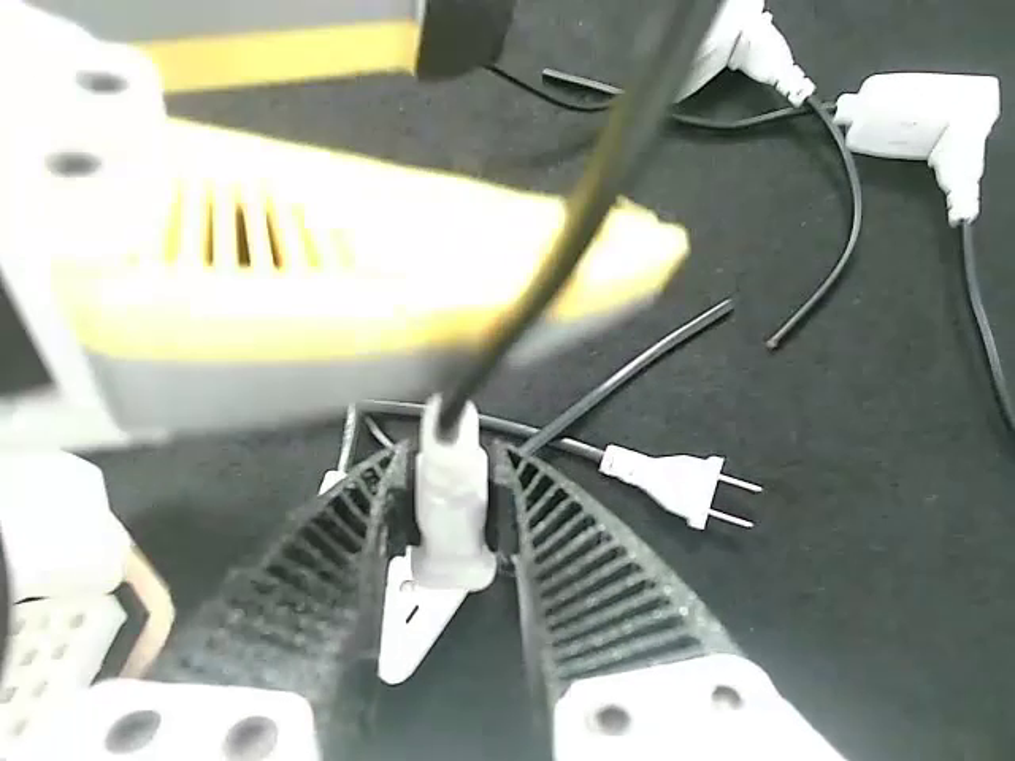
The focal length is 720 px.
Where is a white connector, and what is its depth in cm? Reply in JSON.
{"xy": [936, 119], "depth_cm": 28.6}
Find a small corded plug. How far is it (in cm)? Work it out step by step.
Pixel: (682, 482)
Edges: (676, 513), (682, 455)
Apparent size = sqrt((682 - 676)^2 + (513 - 455)^2) = 58 px
Physical size: about 2.0 cm
Distance = focal length * physical size / apparent size = 720 * 2.0 / 58 = 24.8 cm
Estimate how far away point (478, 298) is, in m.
0.069
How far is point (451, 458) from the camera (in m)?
0.113
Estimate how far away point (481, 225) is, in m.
0.077
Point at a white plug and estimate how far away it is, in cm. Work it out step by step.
Pixel: (452, 558)
Edges: (416, 493), (487, 493)
Apparent size = 487 - 416 = 71 px
Physical size: about 1.2 cm
Distance = focal length * physical size / apparent size = 720 * 1.2 / 71 = 12.2 cm
